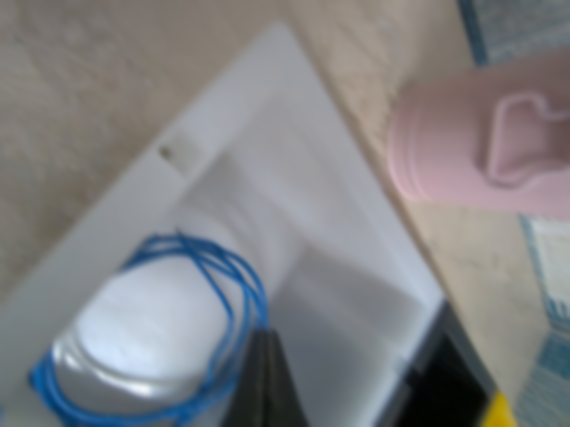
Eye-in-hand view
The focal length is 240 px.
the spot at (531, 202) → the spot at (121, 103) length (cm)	21.4
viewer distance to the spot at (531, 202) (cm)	14.4
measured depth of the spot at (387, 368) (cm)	10.2
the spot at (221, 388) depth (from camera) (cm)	14.8
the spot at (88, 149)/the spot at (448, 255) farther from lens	spot at (448, 255)
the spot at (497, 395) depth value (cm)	17.0
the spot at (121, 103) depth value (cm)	10.1
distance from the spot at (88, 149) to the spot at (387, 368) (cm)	15.0
